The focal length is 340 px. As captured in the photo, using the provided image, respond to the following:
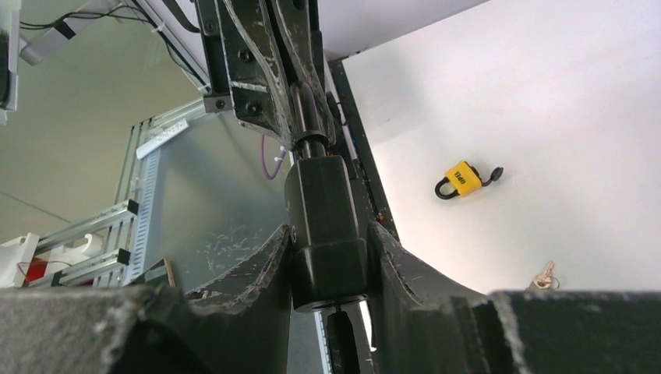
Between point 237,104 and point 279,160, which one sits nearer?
point 237,104

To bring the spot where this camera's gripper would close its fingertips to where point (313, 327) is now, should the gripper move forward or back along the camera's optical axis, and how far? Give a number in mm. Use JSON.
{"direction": "forward", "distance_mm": 337}

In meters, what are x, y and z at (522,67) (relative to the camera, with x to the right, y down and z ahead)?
(0.344, -0.218, 0.604)

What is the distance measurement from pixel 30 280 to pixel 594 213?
105.0cm

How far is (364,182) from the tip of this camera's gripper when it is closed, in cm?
43.9

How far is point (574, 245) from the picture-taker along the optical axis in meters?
0.430

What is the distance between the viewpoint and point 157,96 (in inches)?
41.82

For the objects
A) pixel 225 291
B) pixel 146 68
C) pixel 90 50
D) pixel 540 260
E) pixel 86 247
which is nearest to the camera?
pixel 225 291

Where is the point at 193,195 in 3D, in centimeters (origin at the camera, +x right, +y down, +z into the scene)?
(-29.8, 1.6, 71.4)

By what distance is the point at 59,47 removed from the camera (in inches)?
24.72

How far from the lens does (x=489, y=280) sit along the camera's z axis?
17.43 inches

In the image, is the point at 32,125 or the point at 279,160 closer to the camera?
the point at 279,160

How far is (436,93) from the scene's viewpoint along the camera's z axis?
2.098 ft

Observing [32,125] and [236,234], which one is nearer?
[236,234]

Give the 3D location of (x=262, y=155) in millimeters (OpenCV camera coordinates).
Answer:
(-146, -66, 694)

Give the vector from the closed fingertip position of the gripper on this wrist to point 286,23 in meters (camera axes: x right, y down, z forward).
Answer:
(-0.022, -0.098, 0.015)

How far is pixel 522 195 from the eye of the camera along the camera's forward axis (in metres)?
0.487

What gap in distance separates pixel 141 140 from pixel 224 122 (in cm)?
26.3

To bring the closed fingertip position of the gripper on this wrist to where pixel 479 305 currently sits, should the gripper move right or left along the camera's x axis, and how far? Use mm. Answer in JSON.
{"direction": "right", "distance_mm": 18}

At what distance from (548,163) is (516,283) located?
0.635 ft

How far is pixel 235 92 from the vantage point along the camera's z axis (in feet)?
0.649

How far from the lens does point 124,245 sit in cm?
70.6

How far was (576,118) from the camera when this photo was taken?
0.520 metres

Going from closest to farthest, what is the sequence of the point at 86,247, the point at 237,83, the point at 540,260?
the point at 237,83
the point at 540,260
the point at 86,247

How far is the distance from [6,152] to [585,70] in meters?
1.865

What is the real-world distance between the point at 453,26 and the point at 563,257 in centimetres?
52.8

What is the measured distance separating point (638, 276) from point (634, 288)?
1.7 centimetres
